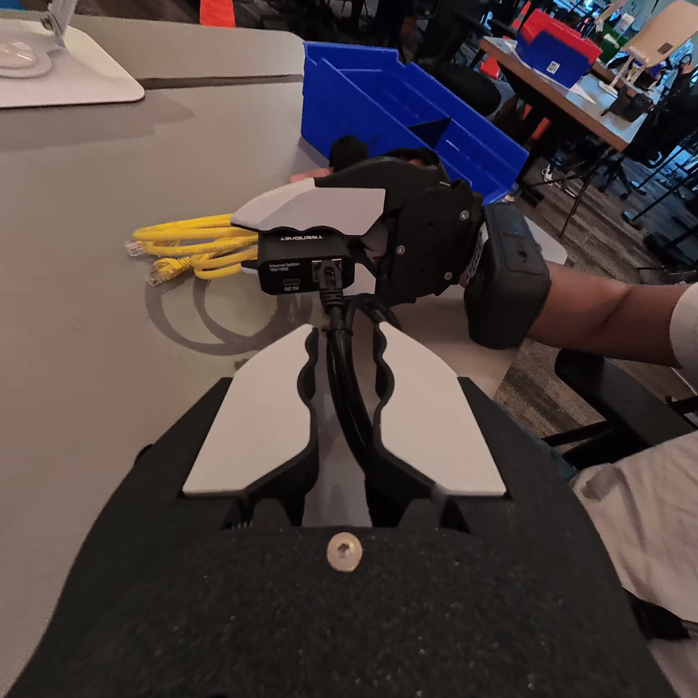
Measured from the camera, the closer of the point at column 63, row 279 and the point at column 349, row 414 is the point at column 349, row 414.
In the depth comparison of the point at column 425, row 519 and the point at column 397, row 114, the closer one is the point at column 425, row 519.
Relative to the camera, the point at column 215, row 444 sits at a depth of 72 mm.
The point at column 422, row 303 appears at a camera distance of 352 mm.
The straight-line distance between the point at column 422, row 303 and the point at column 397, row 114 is 391 mm.
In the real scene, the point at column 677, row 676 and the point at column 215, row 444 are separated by 312 mm, point to point.
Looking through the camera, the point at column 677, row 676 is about 179 mm away.
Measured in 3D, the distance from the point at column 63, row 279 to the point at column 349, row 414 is 262 mm.
